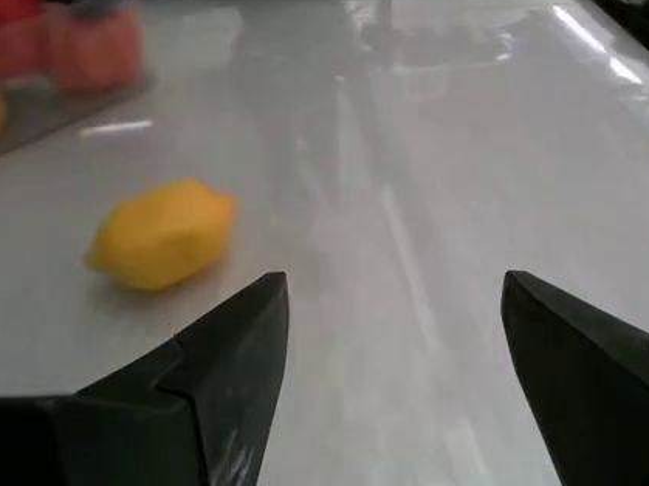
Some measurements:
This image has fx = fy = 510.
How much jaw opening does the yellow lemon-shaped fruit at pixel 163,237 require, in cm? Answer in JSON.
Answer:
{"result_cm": 4.6}
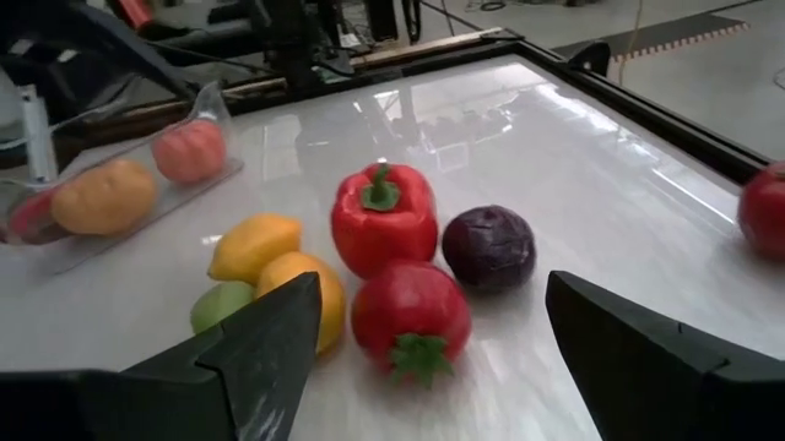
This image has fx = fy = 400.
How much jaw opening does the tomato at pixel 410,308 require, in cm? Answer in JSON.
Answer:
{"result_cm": 6.4}
